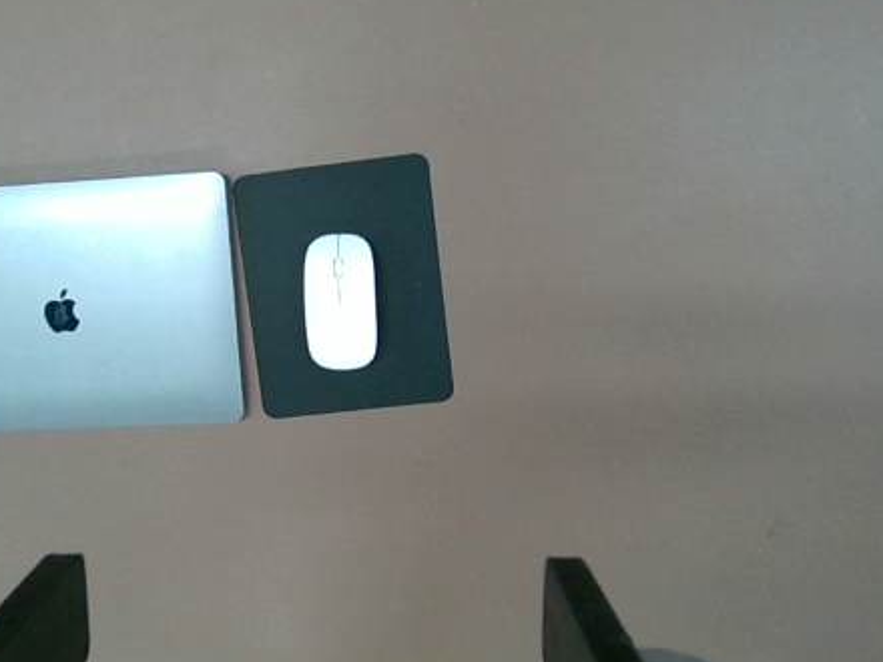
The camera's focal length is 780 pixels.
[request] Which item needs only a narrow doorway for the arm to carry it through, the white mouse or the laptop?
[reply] The white mouse.
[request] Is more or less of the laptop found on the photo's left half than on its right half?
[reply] More.
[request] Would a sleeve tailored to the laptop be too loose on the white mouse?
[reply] Yes.
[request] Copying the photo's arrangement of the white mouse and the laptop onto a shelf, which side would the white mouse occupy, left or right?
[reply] Right.
